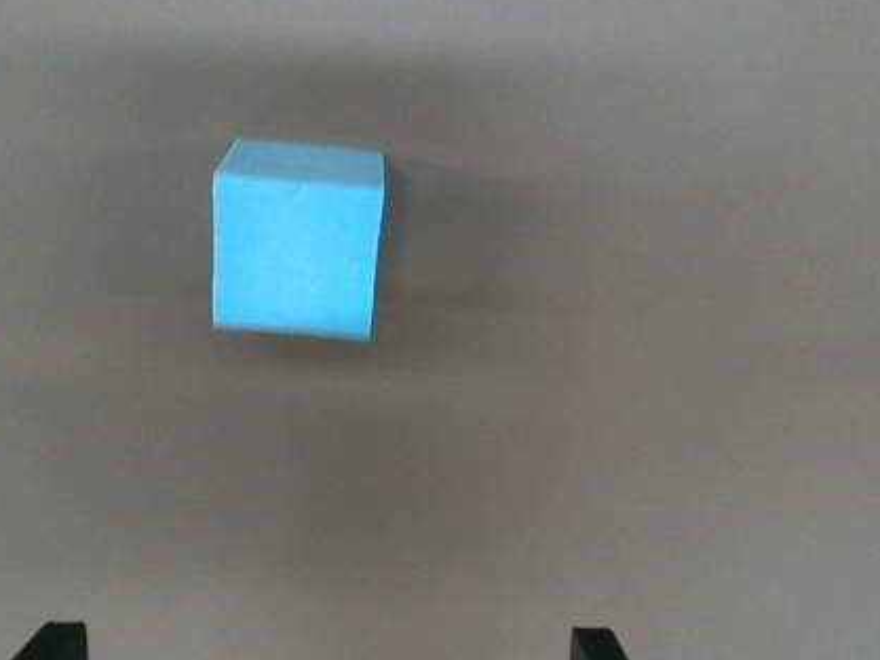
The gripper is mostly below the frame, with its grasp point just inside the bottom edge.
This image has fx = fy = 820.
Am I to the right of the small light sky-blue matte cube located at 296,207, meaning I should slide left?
Yes.

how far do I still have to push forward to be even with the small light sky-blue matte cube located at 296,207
15.0 centimetres from the fingertips.

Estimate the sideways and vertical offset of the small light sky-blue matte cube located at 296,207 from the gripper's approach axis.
You'd move 2.3 centimetres left and 9.7 centimetres up.

